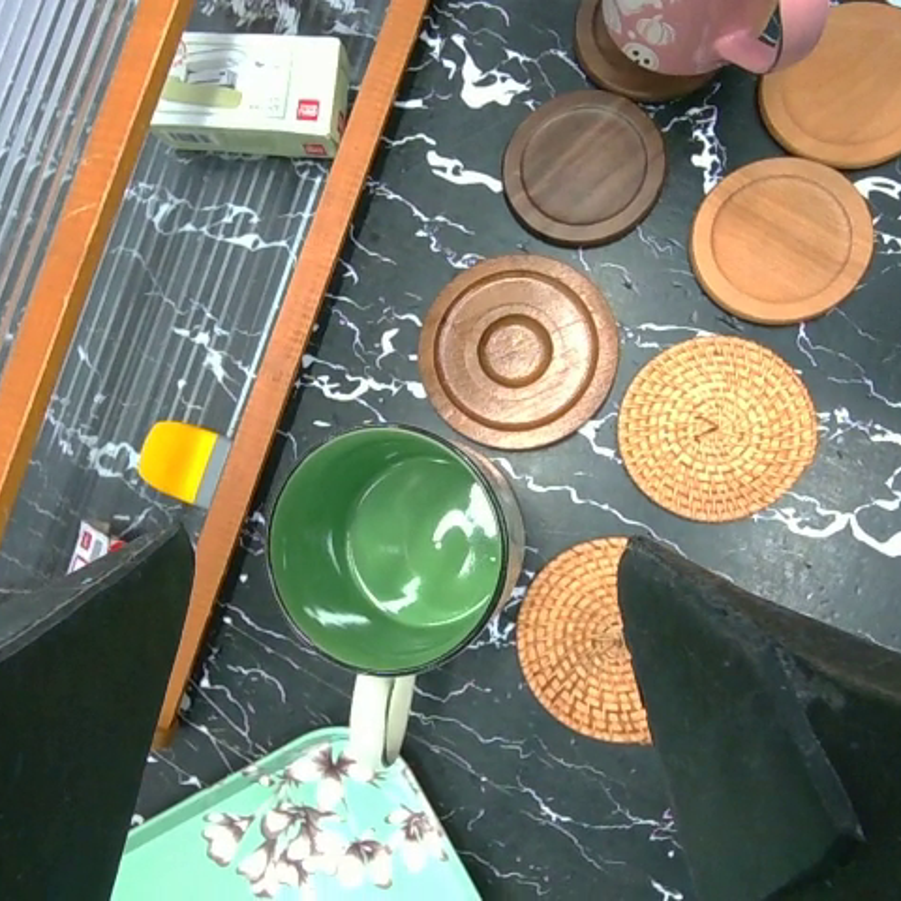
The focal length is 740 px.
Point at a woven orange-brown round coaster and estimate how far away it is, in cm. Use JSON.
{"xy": [573, 637], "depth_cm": 38.9}
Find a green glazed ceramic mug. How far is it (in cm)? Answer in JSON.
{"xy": [391, 535], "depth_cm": 40.1}
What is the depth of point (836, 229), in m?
0.379
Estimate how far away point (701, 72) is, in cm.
36.7
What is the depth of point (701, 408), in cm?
38.5
